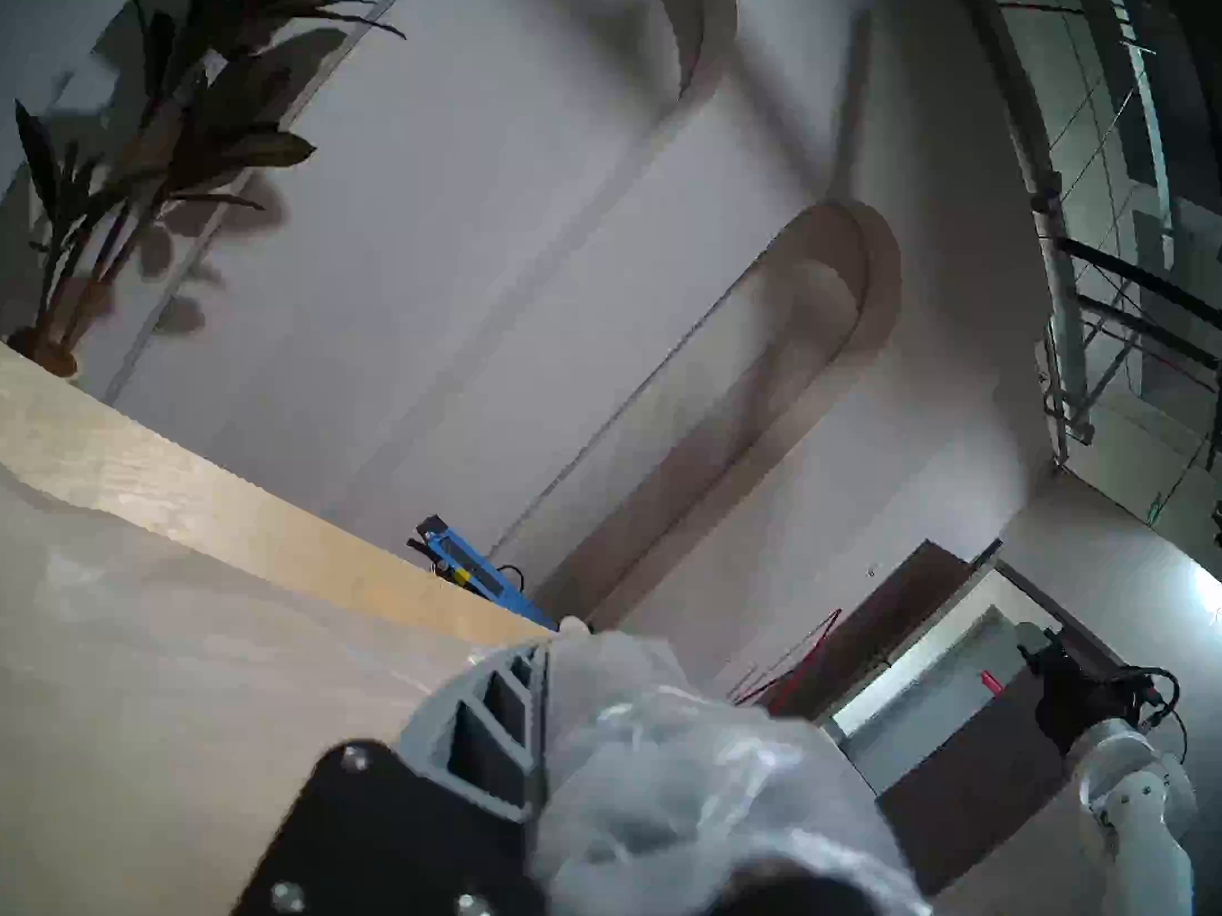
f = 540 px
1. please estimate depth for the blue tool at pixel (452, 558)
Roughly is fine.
It's about 160 centimetres away.
